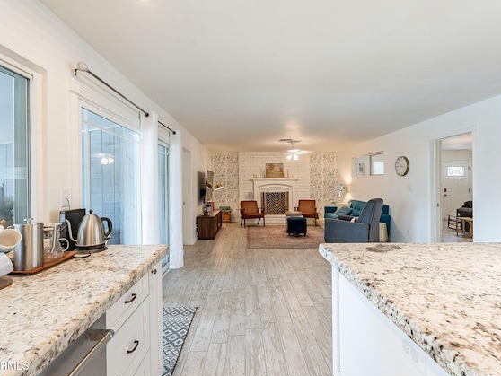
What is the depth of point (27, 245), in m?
1.175
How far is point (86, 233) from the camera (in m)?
1.556
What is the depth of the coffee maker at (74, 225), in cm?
159.6
